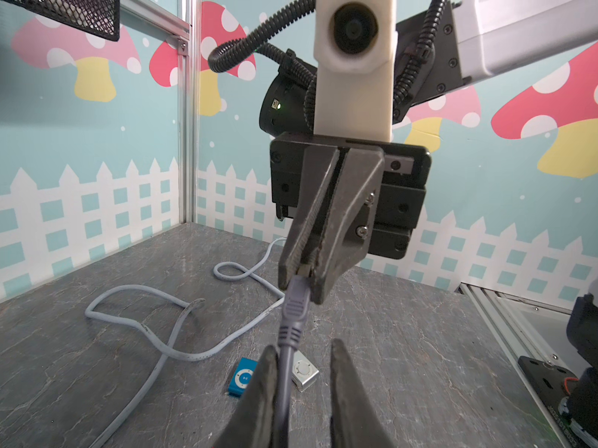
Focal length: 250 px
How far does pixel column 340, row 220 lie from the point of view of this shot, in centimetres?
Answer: 11.4 centimetres, roughly.
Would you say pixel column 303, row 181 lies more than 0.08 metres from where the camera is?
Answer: Yep
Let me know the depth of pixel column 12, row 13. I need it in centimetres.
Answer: Maybe 32.7 centimetres.
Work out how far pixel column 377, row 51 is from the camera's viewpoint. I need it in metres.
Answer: 0.116 metres or so.
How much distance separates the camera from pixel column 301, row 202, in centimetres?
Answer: About 12.3 centimetres.
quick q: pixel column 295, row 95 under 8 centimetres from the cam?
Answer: Nope
